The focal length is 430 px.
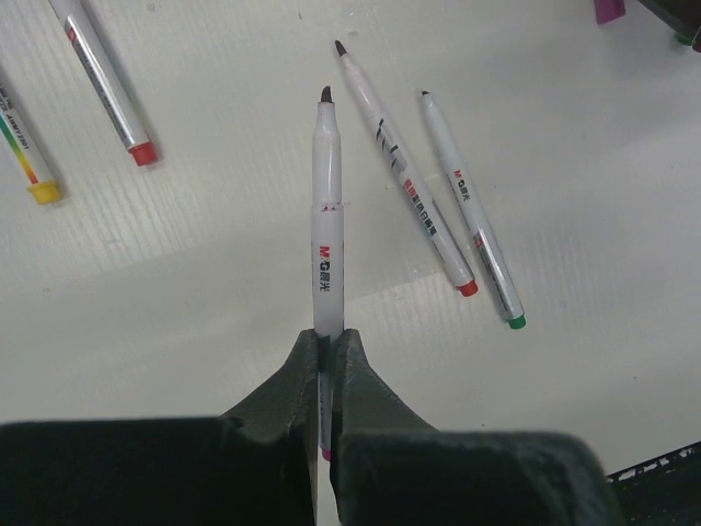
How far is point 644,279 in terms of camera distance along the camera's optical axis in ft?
0.787

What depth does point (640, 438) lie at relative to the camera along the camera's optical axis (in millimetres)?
266

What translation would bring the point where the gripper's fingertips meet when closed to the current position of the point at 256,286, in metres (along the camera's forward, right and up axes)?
(0.057, -0.040, 0.015)

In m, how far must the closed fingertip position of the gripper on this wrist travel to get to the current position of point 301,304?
0.065

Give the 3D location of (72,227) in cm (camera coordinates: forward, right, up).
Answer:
(18.6, -12.5, 1.7)

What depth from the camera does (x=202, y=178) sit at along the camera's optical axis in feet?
0.624

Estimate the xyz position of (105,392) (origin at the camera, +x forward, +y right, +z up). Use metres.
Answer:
(0.205, -0.122, -0.061)

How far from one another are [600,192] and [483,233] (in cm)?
7.2

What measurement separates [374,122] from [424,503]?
18.1 cm

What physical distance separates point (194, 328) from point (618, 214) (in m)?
0.228

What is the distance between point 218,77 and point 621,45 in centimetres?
19.4

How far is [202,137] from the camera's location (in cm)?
18.7

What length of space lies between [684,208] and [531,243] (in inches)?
3.64

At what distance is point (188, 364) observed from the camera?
208 mm

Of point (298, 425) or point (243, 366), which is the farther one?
point (243, 366)

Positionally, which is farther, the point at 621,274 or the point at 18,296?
the point at 621,274

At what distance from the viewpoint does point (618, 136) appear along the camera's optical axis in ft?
0.715

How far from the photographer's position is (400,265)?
21.4 cm

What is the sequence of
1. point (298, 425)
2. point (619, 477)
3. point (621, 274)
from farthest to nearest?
point (619, 477) → point (621, 274) → point (298, 425)

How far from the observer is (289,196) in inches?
7.80

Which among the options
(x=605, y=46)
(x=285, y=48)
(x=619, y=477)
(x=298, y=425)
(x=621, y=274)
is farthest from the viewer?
(x=619, y=477)

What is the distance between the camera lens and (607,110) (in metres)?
0.214

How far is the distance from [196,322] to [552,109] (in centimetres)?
20.3

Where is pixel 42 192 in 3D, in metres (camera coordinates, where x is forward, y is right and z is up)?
(0.174, -0.130, 0.031)

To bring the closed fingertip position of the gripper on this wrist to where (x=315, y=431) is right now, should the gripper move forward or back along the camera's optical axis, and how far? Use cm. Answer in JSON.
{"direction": "back", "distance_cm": 5.7}

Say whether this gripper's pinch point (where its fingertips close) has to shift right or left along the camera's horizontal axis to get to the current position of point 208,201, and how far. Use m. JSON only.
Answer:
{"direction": "left", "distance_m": 0.059}

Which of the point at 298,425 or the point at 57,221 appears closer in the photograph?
the point at 298,425
